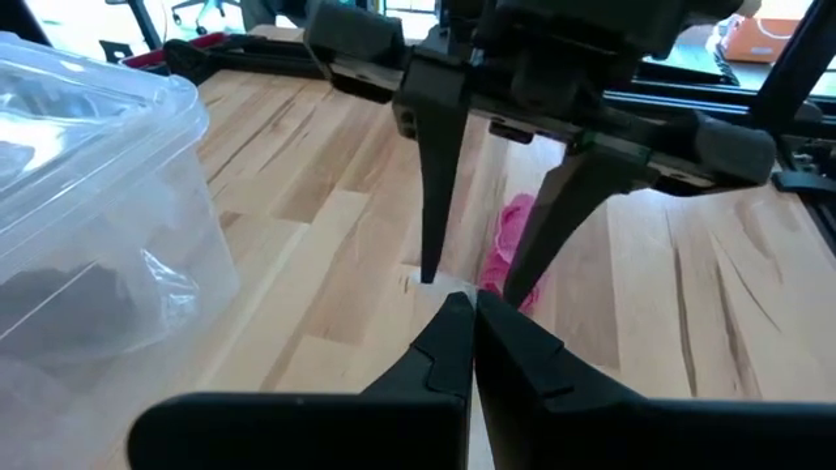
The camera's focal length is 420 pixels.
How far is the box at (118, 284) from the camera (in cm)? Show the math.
True size ~ 22.1 cm
Edge pixels: (118, 67), (118, 440)
Apparent size = 440 - 67 = 373 px
Distance from the camera = focal length * true size / apparent size = 420 * 22.1 / 373 = 24.9 cm
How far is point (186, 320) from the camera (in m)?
0.300
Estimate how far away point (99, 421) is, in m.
0.258
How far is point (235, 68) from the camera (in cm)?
61.4
